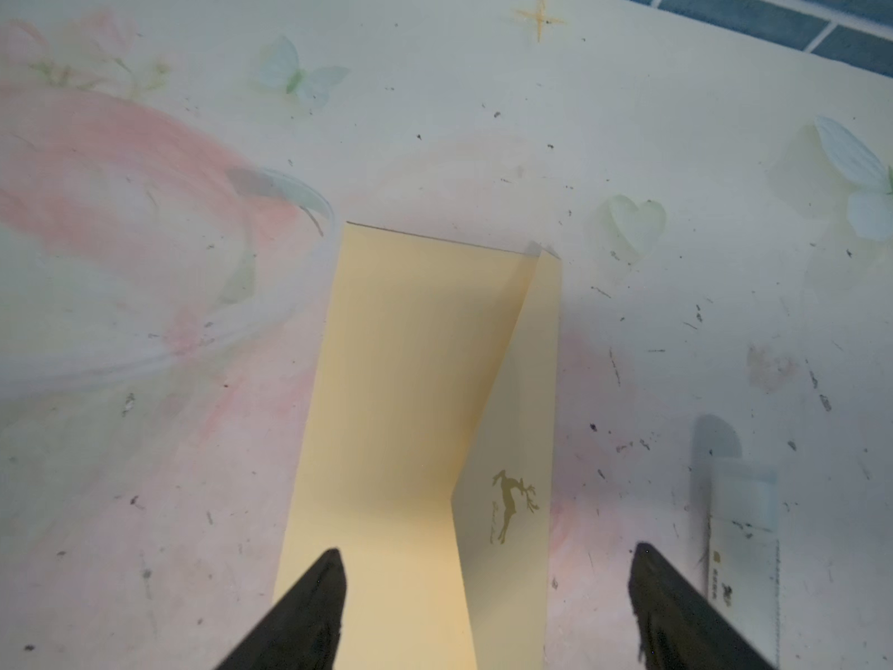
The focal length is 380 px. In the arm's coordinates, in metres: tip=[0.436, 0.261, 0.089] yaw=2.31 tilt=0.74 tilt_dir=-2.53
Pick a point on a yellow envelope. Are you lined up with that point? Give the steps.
Yellow envelope: at (396, 377)
Where the gripper would land if lowered straight down: (460, 522)
Error right in the picture ~ -0.030 m
Error up in the picture ~ 0.059 m
Picture right, in the arm's axes = (cos(yaw), sin(yaw)) = (cos(2.31), sin(2.31)) = (-0.674, 0.739)
Picture up, in the arm's axes = (-sin(yaw), cos(yaw)) = (-0.739, -0.674)
Move = error right * picture right + error up * picture up = -0.030 * (-0.674, 0.739) + 0.059 * (-0.739, -0.674) = (-0.023, -0.062) m
Goal = tip + move = (0.436, 0.261) + (-0.023, -0.062) = (0.413, 0.199) m
Distance to move = sqrt((-0.023)**2 + (-0.062)**2) = 0.066 m
Lined up (within 0.02 m)? 0.066 >= 0.02, so no
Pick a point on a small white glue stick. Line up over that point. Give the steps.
Small white glue stick: at (740, 522)
Where the gripper would land if lowered straight down: (460, 522)
Error right in the picture ~ 0.118 m
Error up in the picture ~ 0.000 m
Picture right, in the arm's axes = (cos(yaw), sin(yaw)) = (cos(2.31), sin(2.31)) = (-0.674, 0.739)
Picture up, in the arm's axes = (-sin(yaw), cos(yaw)) = (-0.739, -0.674)
Move = error right * picture right + error up * picture up = 0.118 * (-0.674, 0.739) + 0.000 * (-0.739, -0.674) = (-0.080, 0.087) m
Goal = tip + move = (0.436, 0.261) + (-0.080, 0.087) = (0.356, 0.348) m
Distance to move = sqrt((-0.080)**2 + 0.087**2) = 0.118 m
Already lined up (within 0.02 m)? 0.118 >= 0.02, so no
